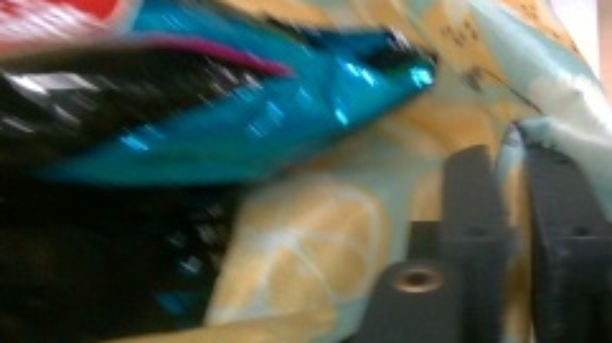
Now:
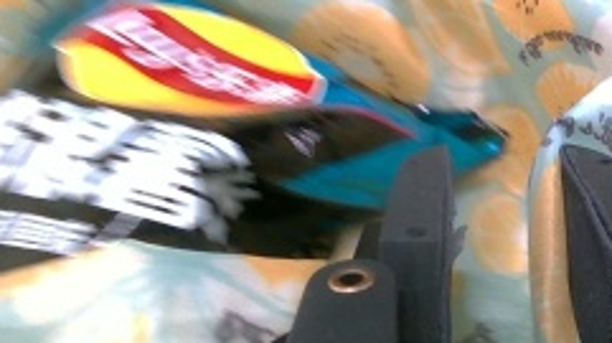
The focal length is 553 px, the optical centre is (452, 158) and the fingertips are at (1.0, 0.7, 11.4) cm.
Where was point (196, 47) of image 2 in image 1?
out of view
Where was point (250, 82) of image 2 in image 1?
[6, 7]
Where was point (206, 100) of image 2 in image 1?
out of view
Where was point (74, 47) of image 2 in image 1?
out of view
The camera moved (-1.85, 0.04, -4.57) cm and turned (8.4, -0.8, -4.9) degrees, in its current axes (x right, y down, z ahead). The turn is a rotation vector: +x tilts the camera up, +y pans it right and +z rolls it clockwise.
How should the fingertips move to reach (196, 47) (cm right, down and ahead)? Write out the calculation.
Same point in image 1: out of view, so can't triangulate
Depth ≈ 14.7 cm
Right of the camera = (x − centre x) × depth ÷ focal length = (196 − 452) × 14.7 ÷ 553 = -6.8 cm
Down from the camera = (y − centre y) × depth ÷ focal length = (47 − 158) × 14.7 ÷ 553 = -3.0 cm
Offset = (right, down, depth) − fingertips = (-6.8, -3.0, 14.7) − (1.0, 0.7, 11.4) = (-7.8, -3.7, 3.3) cm
Between the fingers? no
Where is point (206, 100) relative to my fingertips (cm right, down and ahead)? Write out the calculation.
Same point in image 1: out of view, so can't triangulate
Depth ≈ 13.9 cm
Right of the camera = (x − centre x) × depth ÷ focal length = (206 − 452) × 13.9 ÷ 553 = -6.2 cm
Down from the camera = (y − centre y) × depth ÷ focal length = (100 − 158) × 13.9 ÷ 553 = -1.5 cm
Offset = (right, down, depth) − fingertips = (-6.2, -1.5, 13.9) − (1.0, 0.7, 11.4) = (-7.2, -2.2, 2.5) cm
Between the fingers? no
